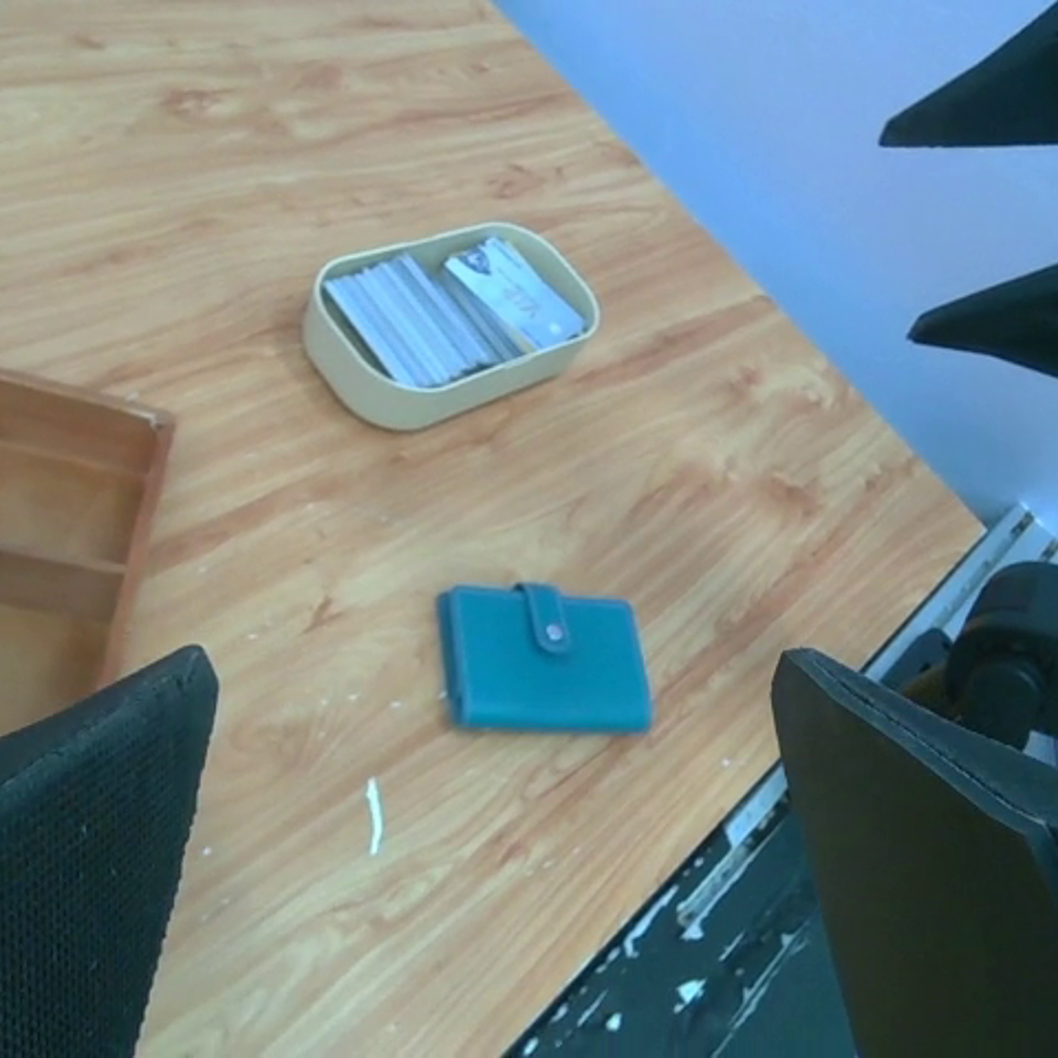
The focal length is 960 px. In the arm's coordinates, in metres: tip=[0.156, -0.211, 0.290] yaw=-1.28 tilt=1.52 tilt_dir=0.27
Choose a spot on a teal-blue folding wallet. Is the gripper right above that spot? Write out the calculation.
Teal-blue folding wallet: pixel (545, 671)
Spot straight below the gripper: (208, 992)
Gap right in the picture ≈ 0.132 m
Gap up in the picture ≈ 0.158 m
Picture right, in the arm's axes = (cos(yaw), sin(yaw)) = (cos(-1.28), sin(-1.28)) = (0.287, -0.958)
Picture up, in the arm's axes = (-sin(yaw), cos(yaw)) = (0.958, 0.287)
Move = gap right * picture right + gap up * picture up = 0.132 * (0.287, -0.958) + 0.158 * (0.958, 0.287) = (0.189, -0.081) m
Goal = tip + move = (0.156, -0.211) + (0.189, -0.081) = (0.345, -0.292) m
Length of the move = sqrt(0.189^2 + (-0.081)^2) = 0.206 m
Lined up (within 0.02 m)? 0.206 >= 0.02, so no
